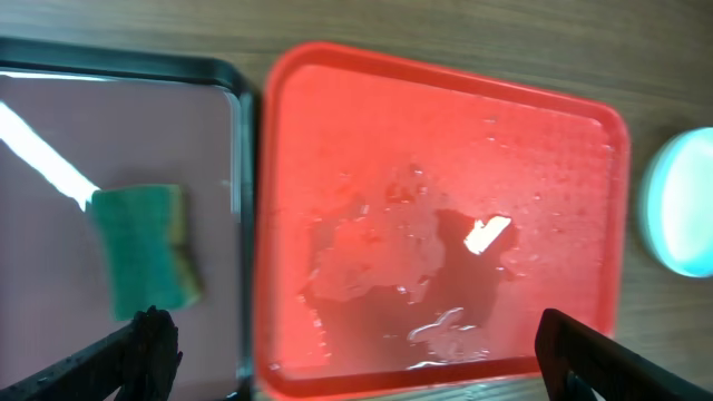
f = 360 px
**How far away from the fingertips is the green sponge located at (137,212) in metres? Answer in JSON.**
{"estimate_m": 0.213}

